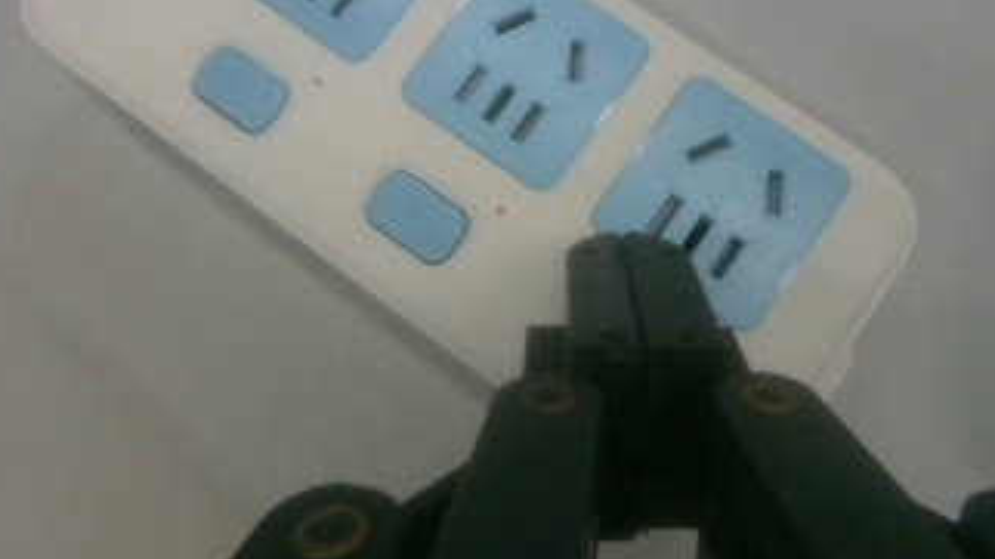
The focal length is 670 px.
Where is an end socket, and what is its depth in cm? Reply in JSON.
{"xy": [721, 202], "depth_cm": 11.7}
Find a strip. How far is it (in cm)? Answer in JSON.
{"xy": [372, 72], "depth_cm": 12.3}
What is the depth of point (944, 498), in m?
0.14
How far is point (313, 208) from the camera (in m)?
0.12
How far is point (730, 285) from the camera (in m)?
0.12
